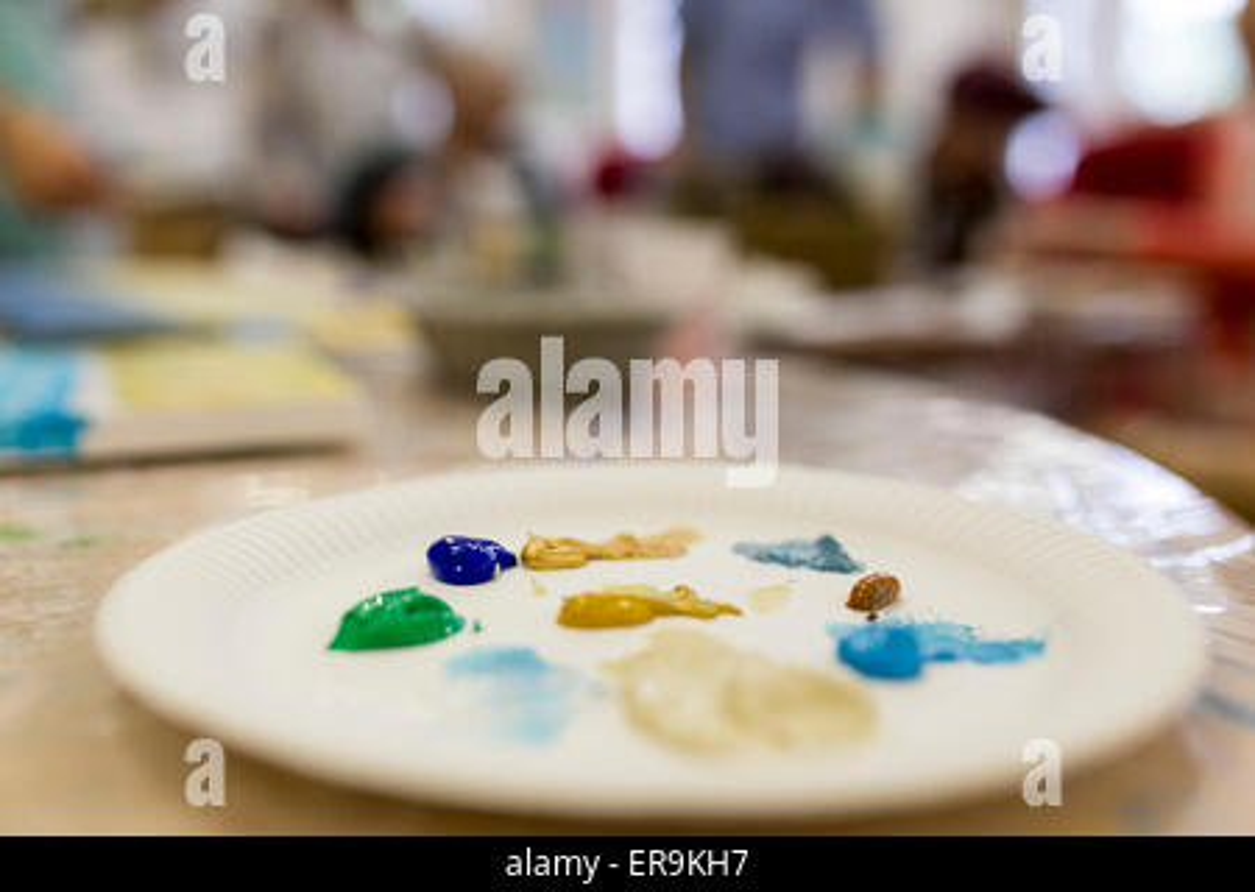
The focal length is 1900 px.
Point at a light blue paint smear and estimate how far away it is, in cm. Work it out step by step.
Pixel: (921, 648)
Endpoints: (838, 648), (1044, 648)
Size in the image = 1044 - 838 = 206 px
Real size ≈ 4.3 cm
Distance = focal length · real size / size in the image = 1900 · 4.3 / 206 = 39.7 cm
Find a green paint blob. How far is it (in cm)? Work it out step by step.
Pixel: (397, 623)
Endpoints: (336, 634), (461, 617)
Size in the image = √((461 - 336)² + (634 - 617)²) = 126 px
Real size ≈ 2.7 cm
Distance = focal length · real size / size in the image = 1900 · 2.7 / 126 = 40.7 cm
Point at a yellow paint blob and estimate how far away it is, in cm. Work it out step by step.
Pixel: (734, 698)
Endpoints: (606, 667), (874, 723)
Size in the image = √((874 - 606)² + (723 - 667)²) = 274 px
Real size ≈ 5.3 cm
Distance = focal length · real size / size in the image = 1900 · 5.3 / 274 = 36.8 cm
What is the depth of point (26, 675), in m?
0.416
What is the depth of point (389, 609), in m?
0.415
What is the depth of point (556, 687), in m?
0.387
